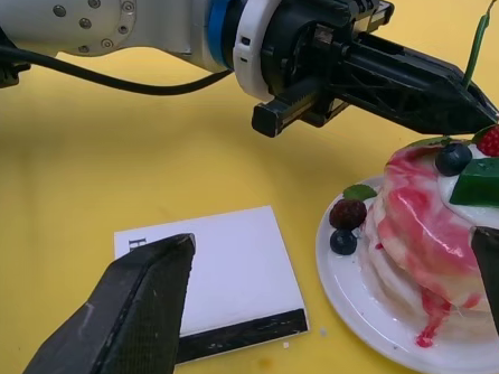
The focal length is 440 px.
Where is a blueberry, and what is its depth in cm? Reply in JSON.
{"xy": [455, 156], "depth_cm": 17.3}
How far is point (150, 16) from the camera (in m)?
0.22
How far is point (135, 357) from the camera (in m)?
0.07
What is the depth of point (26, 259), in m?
0.22
